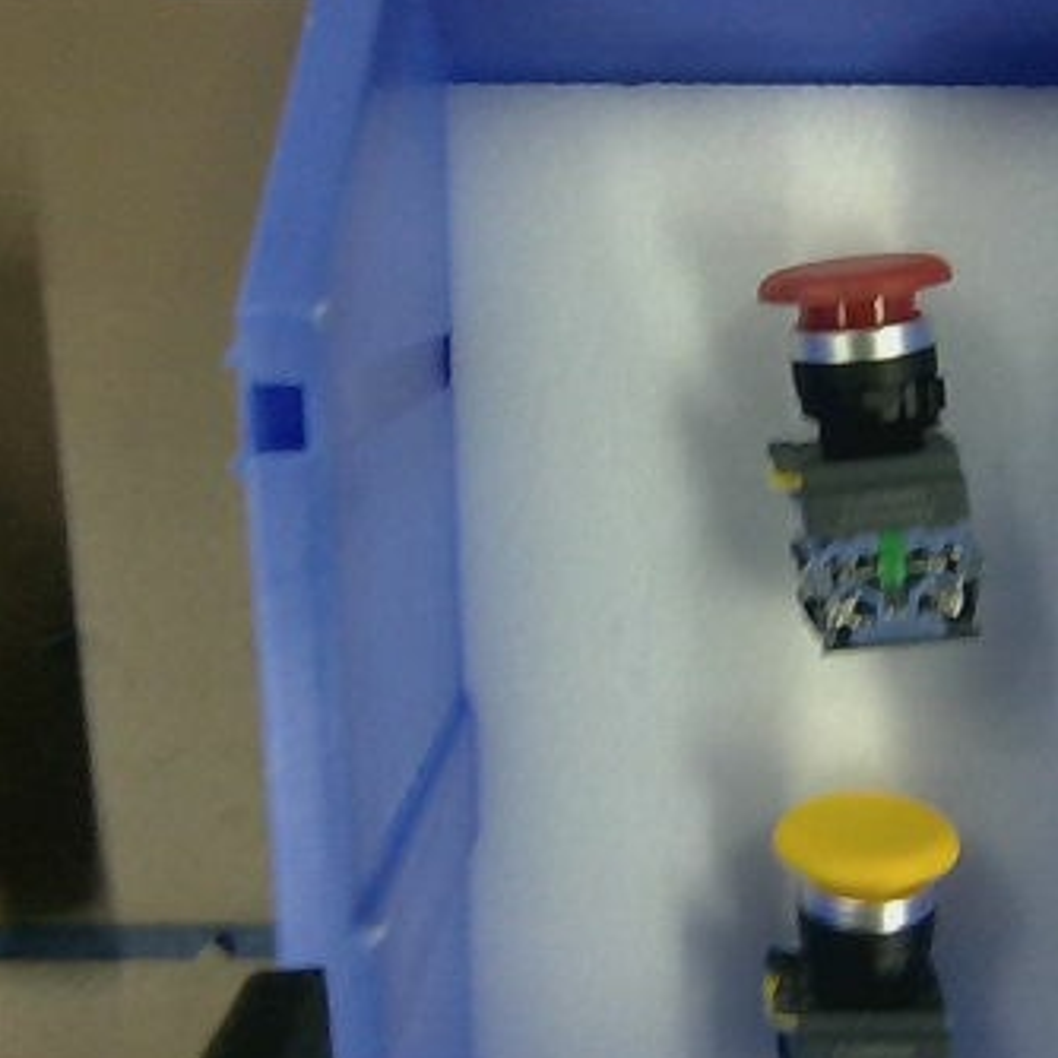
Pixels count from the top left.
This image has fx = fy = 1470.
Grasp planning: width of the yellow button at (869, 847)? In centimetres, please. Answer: 3.9 cm
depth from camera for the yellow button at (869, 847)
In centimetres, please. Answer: 31.3 cm
